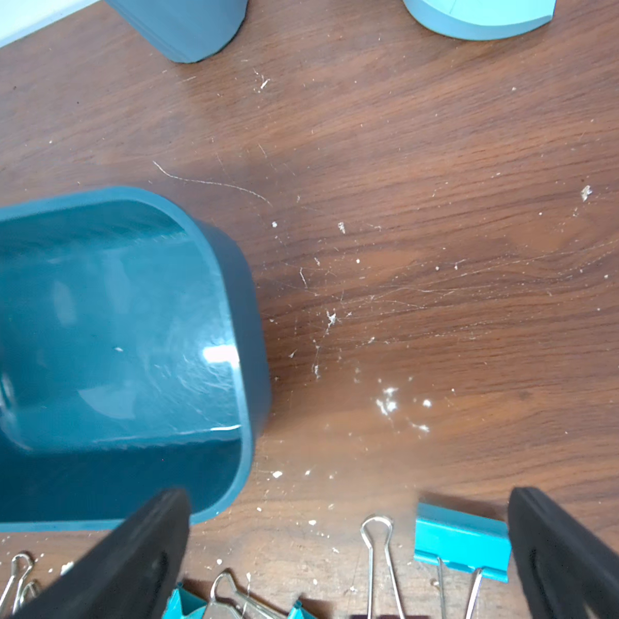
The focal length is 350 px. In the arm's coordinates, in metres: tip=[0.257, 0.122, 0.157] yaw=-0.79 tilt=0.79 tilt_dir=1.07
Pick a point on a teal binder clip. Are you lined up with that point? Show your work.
Teal binder clip: at (463, 542)
Going straight down, the gripper lands at: (395, 460)
Offset right in the image: about 0.038 m
Offset up in the image: about -0.040 m
Image right, in the arm's axes = (cos(yaw), sin(yaw)) = (cos(-0.79), sin(-0.79)) = (0.704, -0.710)
Image up, in the arm's axes = (-sin(yaw), cos(yaw)) = (0.710, 0.704)
Move = offset right * image right + offset up * image up = 0.038 * (0.704, -0.710) + (-0.040) * (0.710, 0.704) = (-0.002, -0.055) m
Target = tip + move = (0.257, 0.122) + (-0.002, -0.055) = (0.255, 0.067) m
Length of the move = sqrt((-0.002)^2 + (-0.055)^2) = 0.055 m
Lined up (within 0.02 m)? 0.055 >= 0.02, so no
